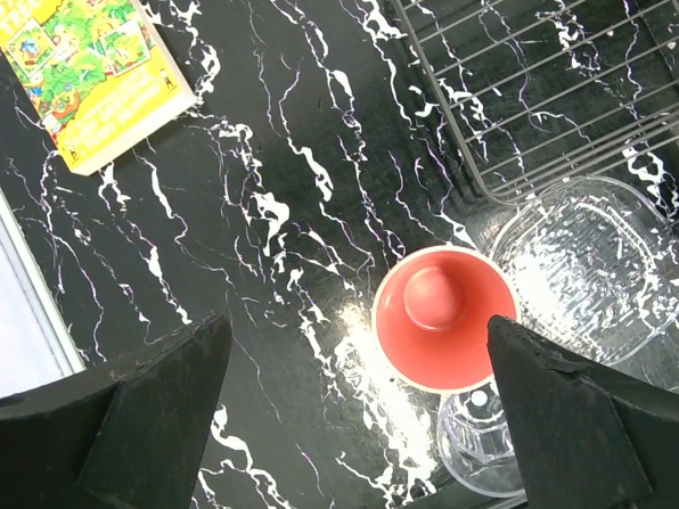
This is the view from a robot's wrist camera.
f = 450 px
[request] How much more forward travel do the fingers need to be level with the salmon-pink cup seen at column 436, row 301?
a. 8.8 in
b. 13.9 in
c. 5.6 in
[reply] c
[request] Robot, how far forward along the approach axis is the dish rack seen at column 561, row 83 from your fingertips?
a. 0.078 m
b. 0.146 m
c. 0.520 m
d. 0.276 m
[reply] d
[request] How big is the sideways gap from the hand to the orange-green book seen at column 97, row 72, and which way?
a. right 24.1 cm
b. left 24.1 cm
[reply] b
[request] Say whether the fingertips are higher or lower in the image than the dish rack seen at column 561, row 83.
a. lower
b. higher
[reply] a
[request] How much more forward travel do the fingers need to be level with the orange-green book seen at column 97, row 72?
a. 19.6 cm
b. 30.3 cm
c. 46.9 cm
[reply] b
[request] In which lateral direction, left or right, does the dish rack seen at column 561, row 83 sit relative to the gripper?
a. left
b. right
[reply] b
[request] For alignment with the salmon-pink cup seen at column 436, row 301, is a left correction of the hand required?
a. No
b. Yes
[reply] a
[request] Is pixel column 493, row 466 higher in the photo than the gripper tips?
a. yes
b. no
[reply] b
